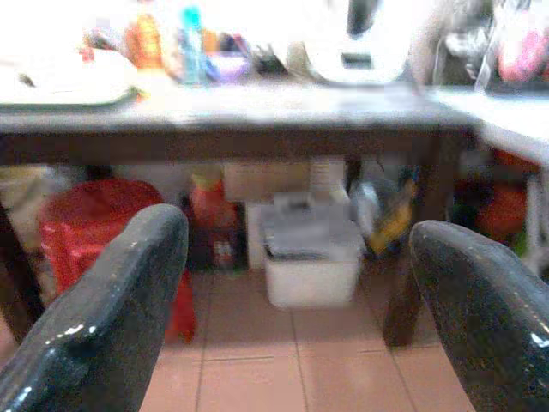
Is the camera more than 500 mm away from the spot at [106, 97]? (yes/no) yes
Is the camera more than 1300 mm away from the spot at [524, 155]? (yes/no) no
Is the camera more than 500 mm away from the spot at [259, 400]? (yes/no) yes
